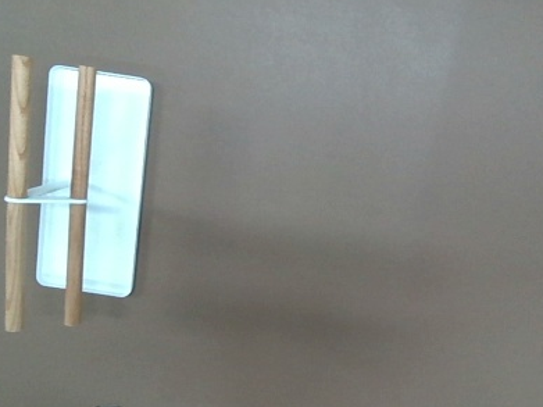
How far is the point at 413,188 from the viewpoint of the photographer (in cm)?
57.6

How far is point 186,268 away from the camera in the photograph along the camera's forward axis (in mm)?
611

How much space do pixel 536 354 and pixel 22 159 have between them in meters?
0.568

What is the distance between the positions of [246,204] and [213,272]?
0.283 ft

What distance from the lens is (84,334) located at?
633 mm

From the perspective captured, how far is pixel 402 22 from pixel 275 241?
0.268m

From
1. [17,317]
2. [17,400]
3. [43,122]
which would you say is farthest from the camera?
[17,400]

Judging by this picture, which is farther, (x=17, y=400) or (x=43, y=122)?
(x=17, y=400)

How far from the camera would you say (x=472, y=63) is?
21.72 inches

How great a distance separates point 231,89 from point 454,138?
244 millimetres

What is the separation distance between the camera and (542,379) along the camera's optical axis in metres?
0.595

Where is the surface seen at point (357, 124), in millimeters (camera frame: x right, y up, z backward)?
(92, 84, -572)

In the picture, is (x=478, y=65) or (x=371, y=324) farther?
(x=371, y=324)

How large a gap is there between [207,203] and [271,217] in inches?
2.81

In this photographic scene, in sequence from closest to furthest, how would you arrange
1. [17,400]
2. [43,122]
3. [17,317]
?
1. [17,317]
2. [43,122]
3. [17,400]

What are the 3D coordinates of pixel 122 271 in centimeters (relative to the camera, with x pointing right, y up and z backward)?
(-16.4, -7.6, -61.4)

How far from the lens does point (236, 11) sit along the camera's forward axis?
0.566 metres

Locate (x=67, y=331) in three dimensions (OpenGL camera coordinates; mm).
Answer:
(-233, -147, -634)

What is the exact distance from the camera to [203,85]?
1.903ft

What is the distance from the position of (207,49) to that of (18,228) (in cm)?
25.5

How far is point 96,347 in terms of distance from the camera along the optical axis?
2.082 ft

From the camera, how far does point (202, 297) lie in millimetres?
615

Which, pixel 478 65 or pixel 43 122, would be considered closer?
pixel 478 65
